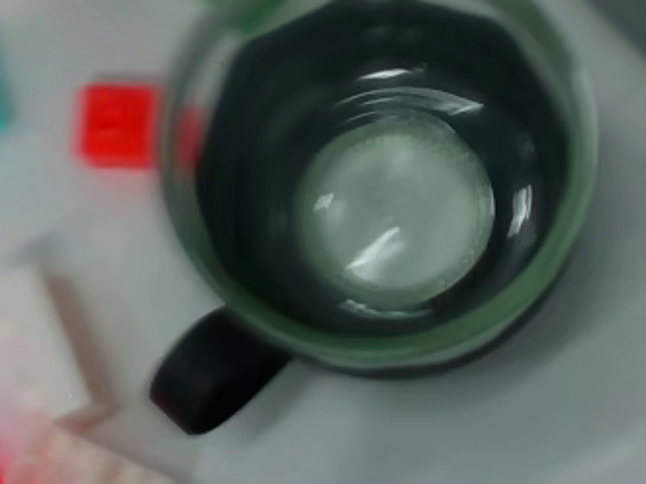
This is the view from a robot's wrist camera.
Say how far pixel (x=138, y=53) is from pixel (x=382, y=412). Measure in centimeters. 9.4
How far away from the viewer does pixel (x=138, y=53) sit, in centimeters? 25.9
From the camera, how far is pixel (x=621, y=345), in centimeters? 23.4
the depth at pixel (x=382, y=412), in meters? 0.238
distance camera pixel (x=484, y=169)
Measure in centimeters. 23.9
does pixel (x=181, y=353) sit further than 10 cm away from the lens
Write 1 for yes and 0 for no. 1
